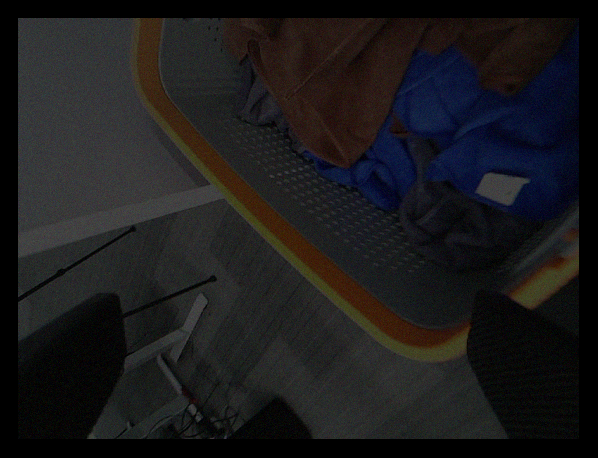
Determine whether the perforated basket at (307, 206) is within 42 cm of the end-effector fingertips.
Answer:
yes
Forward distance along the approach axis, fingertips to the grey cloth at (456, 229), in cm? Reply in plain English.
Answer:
Only counting the approach direction, the grey cloth at (456, 229) is forward of the fingertip plane by 21.5 cm.
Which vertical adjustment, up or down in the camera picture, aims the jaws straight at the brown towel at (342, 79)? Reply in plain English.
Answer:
To point right at the brown towel at (342, 79), the image-frame shift for the gripper is up.
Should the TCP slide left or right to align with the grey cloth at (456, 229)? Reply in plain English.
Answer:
To bring the tool in line with the grey cloth at (456, 229), nudge it right.
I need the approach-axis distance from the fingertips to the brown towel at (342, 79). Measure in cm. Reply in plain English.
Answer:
To be level with the brown towel at (342, 79), the gripper must still advance 27.2 cm.
